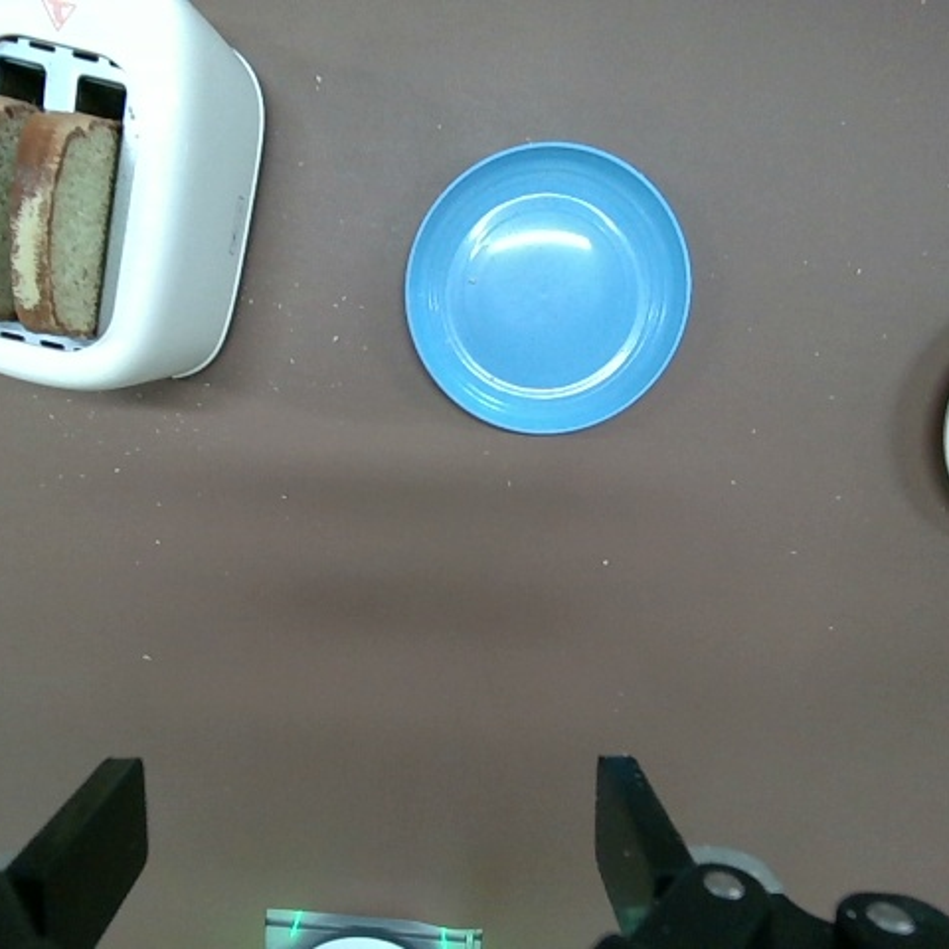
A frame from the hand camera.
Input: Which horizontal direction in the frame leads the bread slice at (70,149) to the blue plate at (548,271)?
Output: right
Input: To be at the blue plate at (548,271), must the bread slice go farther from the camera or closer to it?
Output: farther
